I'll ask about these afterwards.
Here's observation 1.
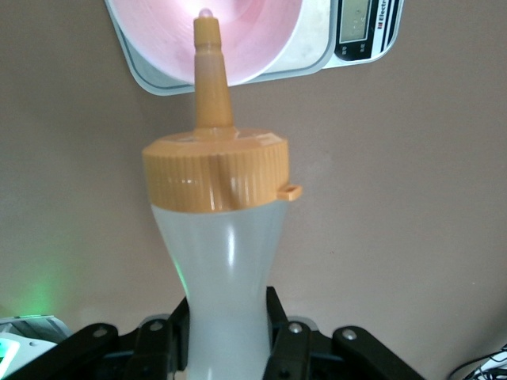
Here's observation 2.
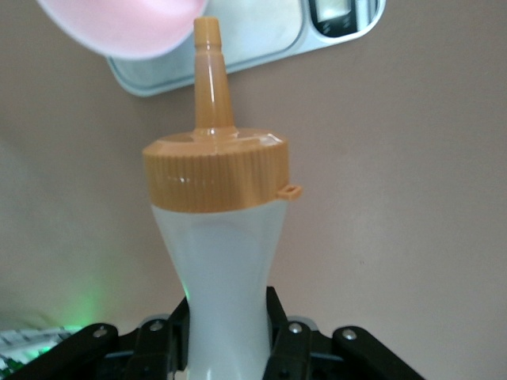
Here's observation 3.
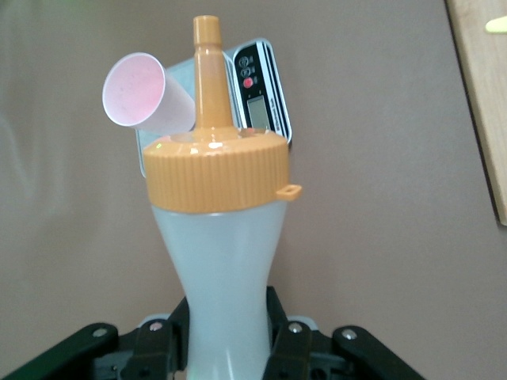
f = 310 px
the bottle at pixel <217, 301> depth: 10.7 centimeters.
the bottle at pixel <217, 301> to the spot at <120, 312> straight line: 39.3 centimeters.
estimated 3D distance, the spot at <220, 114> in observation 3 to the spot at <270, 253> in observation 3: 5.2 centimeters.
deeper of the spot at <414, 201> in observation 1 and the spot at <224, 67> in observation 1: The spot at <414, 201> in observation 1.
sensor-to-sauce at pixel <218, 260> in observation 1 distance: 10.1 centimeters.
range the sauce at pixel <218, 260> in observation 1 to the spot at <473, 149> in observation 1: 35.7 centimeters.
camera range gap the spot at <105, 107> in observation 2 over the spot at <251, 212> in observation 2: 18.6 centimeters.
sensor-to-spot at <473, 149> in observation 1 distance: 34.0 centimeters.
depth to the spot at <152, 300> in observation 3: 41.5 centimeters.
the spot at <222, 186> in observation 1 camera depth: 8.9 centimeters.
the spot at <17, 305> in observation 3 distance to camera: 49.3 centimeters.
